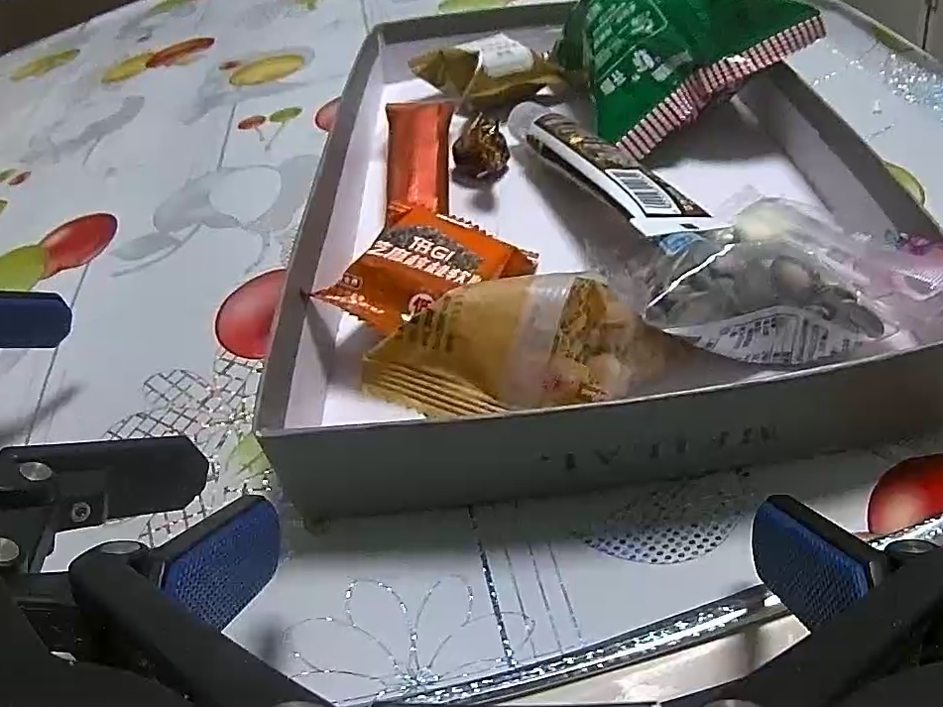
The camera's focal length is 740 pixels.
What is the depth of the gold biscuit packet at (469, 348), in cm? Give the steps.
Actual size ≈ 7.2 cm
Edge pixels: (364, 360), (652, 329)
Apparent size = √((652 − 364)² + (360 − 329)²) = 290 px
Depth = focal length × actual size / apparent size = 740 × 7.2 / 290 = 18.4 cm
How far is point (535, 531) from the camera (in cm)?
17.7
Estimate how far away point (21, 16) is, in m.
1.04
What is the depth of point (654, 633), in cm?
15.0
